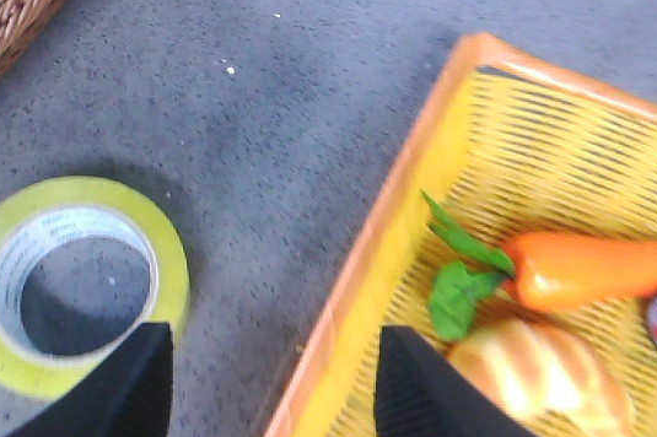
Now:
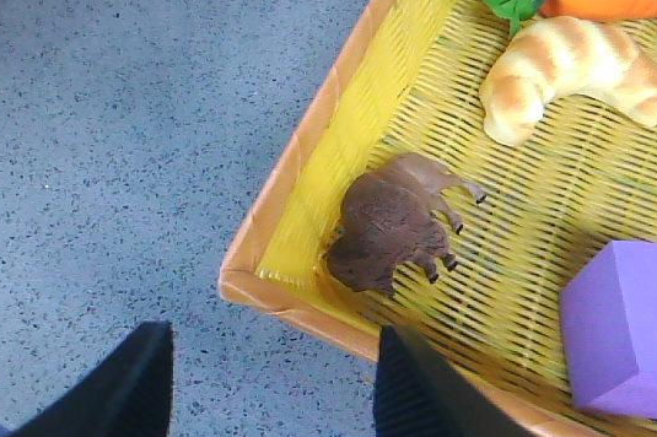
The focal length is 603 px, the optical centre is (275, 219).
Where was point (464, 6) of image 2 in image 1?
[416, 276]
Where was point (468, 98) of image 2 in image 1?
hidden
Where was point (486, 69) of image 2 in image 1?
hidden
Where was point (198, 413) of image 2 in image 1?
out of view
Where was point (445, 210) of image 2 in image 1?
out of view
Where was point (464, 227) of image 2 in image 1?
out of view
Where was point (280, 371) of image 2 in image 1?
out of view
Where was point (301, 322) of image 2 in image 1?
out of view
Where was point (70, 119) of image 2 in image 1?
out of view
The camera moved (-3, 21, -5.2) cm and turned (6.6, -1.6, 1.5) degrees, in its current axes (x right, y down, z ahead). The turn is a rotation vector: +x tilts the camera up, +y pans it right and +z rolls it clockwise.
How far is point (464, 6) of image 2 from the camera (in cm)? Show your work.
Match in image 1: (416, 276)
Lens distortion: small
Without the rotation = (416, 276) rotated by (-6.6, 1.6, -1.5) degrees = (439, 344)
Parallax in y = 344 − 6 = 338 px
Pixels from centre = 344 − 219 = 125 px
Depth = (focal length × move down − pixels from centre × move ahead) / parallax = (603 × 21 − 125 × (-5.2)) / 338 = (12663 − (-650)) / 338 = 13313 / 338 = 39.4 cm
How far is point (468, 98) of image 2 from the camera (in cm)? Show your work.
Match in image 1: hidden, so can't triangulate
Estimated depth ≈ 36.7 cm
